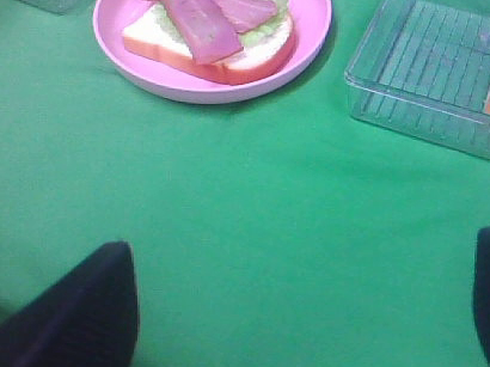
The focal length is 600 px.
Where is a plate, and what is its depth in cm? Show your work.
Pixel: (120, 5)
Edges: (93, 22), (330, 22)
Span in the image = 330 − 93 = 237 px
Physical span ≈ 20.2 cm
Distance from the camera = focal length × physical span / span in the image = 600 × 20.2 / 237 = 51.1 cm
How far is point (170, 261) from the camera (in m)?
0.394
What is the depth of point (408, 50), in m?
0.529
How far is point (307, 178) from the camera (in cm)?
43.7
